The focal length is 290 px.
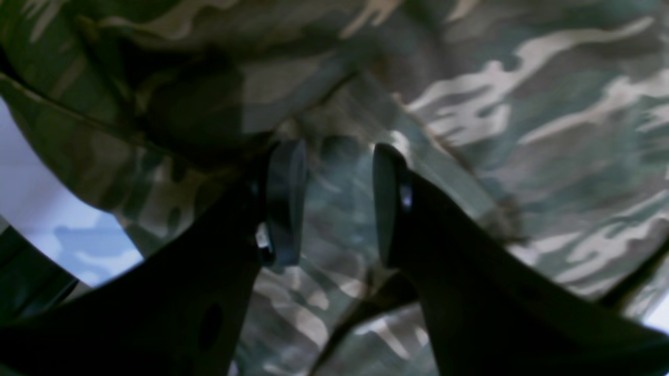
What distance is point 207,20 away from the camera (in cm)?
10.4

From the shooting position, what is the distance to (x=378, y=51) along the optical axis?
4.79 inches

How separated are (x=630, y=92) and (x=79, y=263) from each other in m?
0.279

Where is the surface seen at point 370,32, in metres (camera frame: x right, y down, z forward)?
(0.015, -0.064, 0.118)

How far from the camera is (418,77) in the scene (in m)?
0.127

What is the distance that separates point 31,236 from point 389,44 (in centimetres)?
19.5

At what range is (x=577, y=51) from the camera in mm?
126

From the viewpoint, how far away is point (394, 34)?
4.68 inches

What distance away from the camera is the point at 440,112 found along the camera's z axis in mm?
123

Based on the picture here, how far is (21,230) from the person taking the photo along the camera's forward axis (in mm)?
139

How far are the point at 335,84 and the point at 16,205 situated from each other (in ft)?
0.527

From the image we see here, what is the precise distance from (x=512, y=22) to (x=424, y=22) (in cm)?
3.8

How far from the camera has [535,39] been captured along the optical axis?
0.124 m

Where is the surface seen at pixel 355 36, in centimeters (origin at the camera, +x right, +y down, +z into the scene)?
(0.8, -6.3, 11.8)

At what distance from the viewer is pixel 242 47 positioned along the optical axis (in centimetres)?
10.8

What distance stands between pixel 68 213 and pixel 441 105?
183mm

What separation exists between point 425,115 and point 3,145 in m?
0.183

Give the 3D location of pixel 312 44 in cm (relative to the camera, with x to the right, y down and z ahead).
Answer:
(-0.9, -5.9, 11.7)
